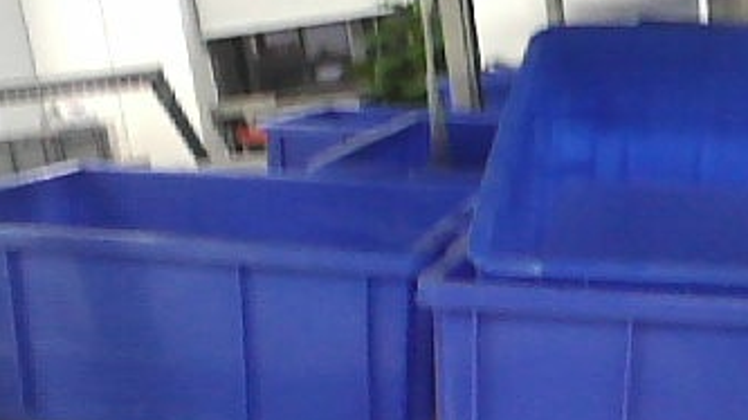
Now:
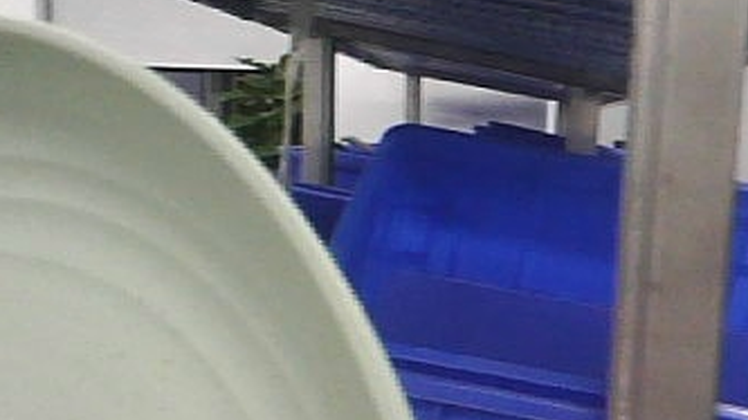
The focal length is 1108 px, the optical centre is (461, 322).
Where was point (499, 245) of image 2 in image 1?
[674, 140]
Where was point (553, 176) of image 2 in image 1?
[725, 54]
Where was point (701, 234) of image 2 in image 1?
out of view
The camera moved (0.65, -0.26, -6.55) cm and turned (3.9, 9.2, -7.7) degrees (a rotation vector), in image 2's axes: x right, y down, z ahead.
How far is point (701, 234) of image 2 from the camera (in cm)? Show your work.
In image 1: out of view, so can't triangulate
Depth by eye ≈ 66.2 cm
